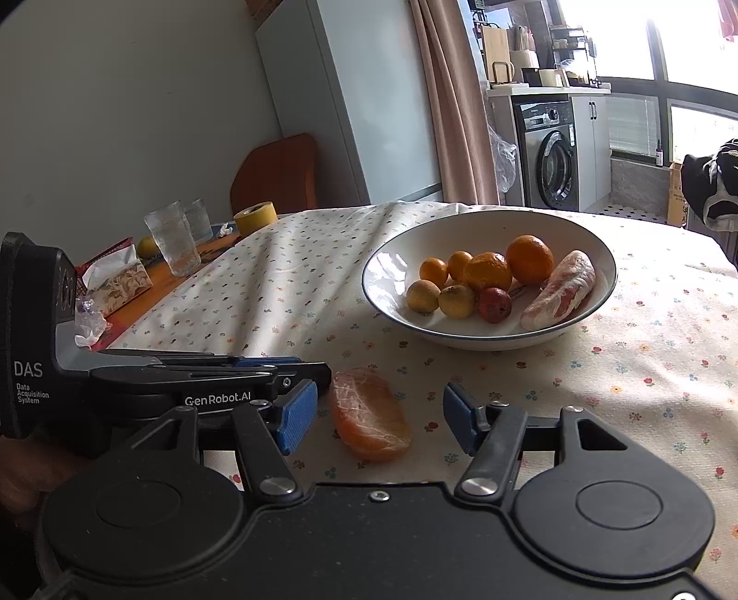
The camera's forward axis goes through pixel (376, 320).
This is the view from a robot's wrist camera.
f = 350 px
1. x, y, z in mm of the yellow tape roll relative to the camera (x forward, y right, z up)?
[579, -224, 157]
